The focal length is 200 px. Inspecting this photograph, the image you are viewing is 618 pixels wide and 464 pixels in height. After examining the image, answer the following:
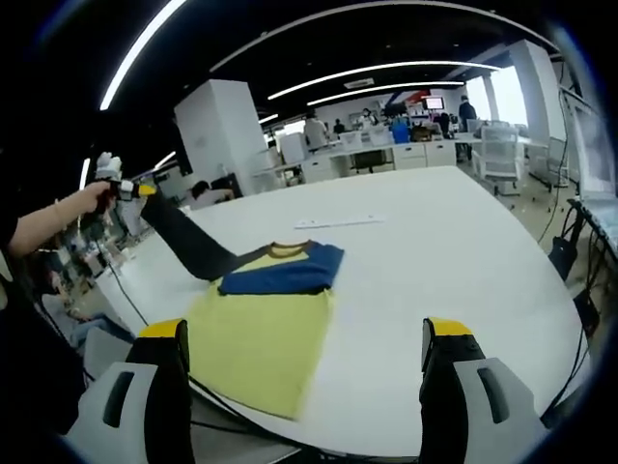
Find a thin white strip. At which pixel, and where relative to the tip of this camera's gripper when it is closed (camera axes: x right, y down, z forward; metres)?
(338,221), offset (0.097, -0.091, 0.533)

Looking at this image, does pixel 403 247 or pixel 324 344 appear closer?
pixel 324 344

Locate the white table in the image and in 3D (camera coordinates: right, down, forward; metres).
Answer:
(454,252), at (0.325, 0.044, 0.358)

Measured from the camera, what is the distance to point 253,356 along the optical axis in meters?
0.291

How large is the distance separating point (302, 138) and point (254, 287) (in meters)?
2.543

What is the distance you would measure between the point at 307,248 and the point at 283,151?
2.347 metres

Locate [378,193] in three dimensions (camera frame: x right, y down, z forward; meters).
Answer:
(0.298, -0.159, 0.792)

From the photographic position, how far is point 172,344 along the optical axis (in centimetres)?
7.1

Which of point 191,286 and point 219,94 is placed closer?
point 191,286

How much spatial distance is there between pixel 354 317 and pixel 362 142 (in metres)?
2.423

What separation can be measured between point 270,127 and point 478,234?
638.8 cm

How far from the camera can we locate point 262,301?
416 millimetres

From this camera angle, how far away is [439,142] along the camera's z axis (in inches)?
70.61

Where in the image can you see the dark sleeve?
(188,242)

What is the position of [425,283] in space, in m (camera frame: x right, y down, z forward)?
(0.222, 0.094, 0.323)

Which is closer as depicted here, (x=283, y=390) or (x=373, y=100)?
(x=283, y=390)

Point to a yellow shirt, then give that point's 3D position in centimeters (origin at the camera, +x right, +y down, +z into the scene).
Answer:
(261, 337), at (-7.8, 18.7, 32.5)

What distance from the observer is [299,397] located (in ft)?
0.688

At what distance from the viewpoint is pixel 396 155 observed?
2.065 meters

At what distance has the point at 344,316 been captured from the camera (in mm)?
325

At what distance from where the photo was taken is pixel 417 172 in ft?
3.018
